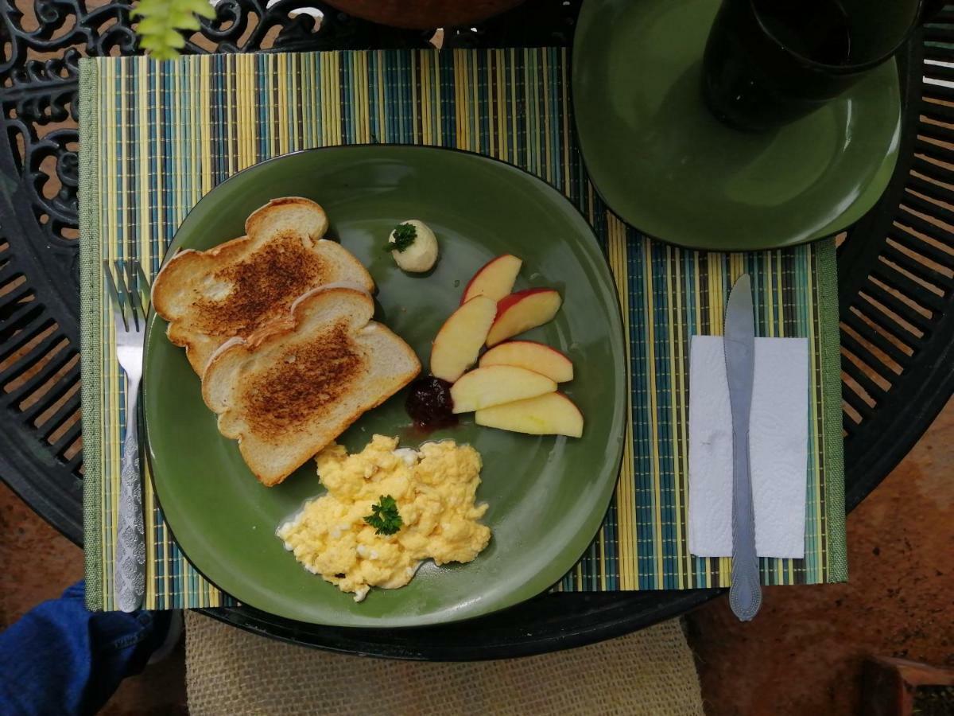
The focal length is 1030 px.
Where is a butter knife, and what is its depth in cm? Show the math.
Position in the image: (740, 452)
Edges: (740, 277), (743, 620)
Apparent span = sqrt((743 - 740)**2 + (620 - 277)**2) = 343 px
Physical span ~ 20.1 cm
Depth = focal length * physical span / apparent span = 1030 * 20.1 / 343 = 60.4 cm
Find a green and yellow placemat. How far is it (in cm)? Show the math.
Position in the image: (458, 111)
Edges: (80, 140), (835, 426)
Apparent span = sqrt((835 - 80)**2 + (426 - 140)**2) = 807 px
Physical span ~ 48.1 cm
Depth = focal length * physical span / apparent span = 1030 * 48.1 / 807 = 61.4 cm
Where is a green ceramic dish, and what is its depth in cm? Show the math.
Position in the image: (513, 471)
Edges: (261, 608), (536, 180)
Apparent span = sqrt((536 - 261)**2 + (608 - 180)**2) = 509 px
Physical span ~ 29.2 cm
Depth = focal length * physical span / apparent span = 1030 * 29.2 / 509 = 59.1 cm
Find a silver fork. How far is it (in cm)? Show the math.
Position in the image: (129, 465)
Edges: (129, 262), (132, 611)
Apparent span = sqrt((132 - 129)**2 + (611 - 262)**2) = 349 px
Physical span ~ 20.5 cm
Depth = focal length * physical span / apparent span = 1030 * 20.5 / 349 = 60.5 cm
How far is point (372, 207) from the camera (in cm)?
60.3
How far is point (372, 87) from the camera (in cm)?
61.1
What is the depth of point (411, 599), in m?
0.588
